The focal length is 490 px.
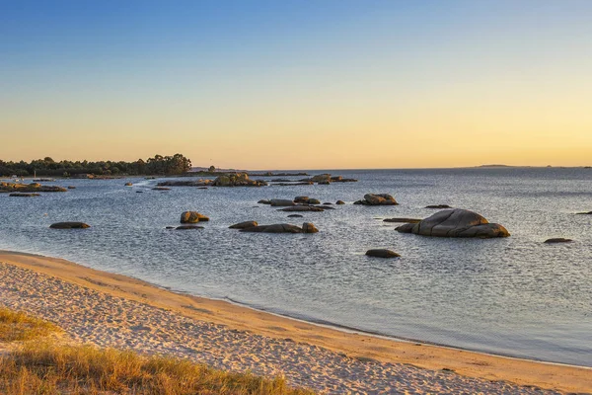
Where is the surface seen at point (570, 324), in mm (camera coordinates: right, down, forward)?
(10010, 4619, 17875)

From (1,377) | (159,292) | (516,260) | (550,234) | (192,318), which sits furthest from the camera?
(550,234)

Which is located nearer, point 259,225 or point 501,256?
point 501,256

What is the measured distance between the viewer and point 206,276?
26922 mm

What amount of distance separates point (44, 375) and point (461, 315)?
15033 millimetres

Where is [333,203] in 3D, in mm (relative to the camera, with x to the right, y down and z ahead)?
(6154, 1039, 79500)

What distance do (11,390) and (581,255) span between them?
34.8 m

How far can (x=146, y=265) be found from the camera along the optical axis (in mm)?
30141

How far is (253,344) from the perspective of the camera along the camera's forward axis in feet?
47.4

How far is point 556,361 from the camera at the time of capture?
14.4 meters

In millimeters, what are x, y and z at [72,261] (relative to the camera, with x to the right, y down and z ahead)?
(-14133, 4025, 31031)

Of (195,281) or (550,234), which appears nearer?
(195,281)

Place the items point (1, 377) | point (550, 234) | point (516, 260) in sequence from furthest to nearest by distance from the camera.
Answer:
point (550, 234), point (516, 260), point (1, 377)

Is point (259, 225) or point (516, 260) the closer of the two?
point (516, 260)

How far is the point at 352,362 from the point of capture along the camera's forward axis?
13047 millimetres

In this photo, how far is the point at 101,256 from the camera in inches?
1300

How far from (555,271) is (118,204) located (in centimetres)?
6682

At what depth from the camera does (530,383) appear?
12195 mm

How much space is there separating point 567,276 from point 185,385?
24.2 meters

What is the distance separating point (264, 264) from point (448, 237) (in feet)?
62.6

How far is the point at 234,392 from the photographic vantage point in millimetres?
9211

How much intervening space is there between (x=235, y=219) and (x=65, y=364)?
156 ft

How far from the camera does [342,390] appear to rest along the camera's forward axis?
10680 millimetres
